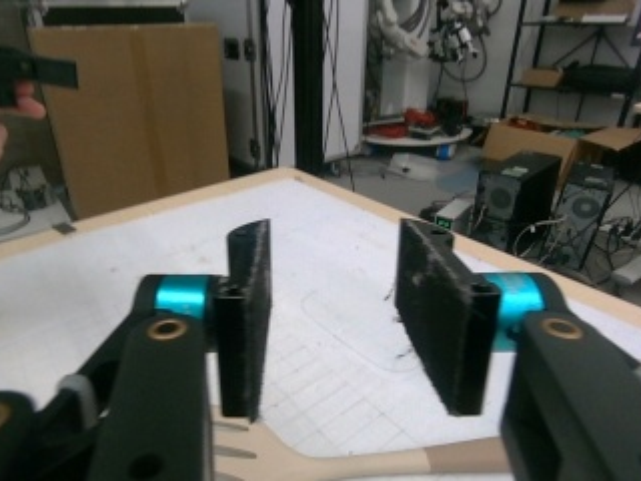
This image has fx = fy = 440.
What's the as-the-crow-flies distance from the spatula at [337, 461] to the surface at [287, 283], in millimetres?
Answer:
approx. 226 mm
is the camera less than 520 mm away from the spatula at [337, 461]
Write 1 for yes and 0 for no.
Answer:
1
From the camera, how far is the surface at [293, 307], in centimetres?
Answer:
approx. 45.3 cm
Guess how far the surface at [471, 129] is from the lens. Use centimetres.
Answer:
approx. 319.2 cm
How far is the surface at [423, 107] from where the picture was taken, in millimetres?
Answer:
approx. 3223 mm
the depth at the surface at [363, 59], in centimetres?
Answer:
approx. 250.2 cm
